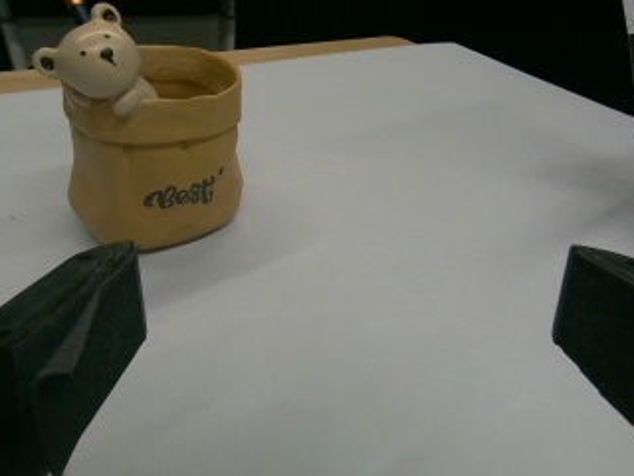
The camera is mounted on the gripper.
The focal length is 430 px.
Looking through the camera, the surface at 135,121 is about 7 inches away.
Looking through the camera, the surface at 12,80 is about 15 inches away.
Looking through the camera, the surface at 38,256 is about 8 inches away.
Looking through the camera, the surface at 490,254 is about 10 inches away.
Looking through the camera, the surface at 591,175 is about 14 inches away.
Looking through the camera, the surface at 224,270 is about 8 inches away.
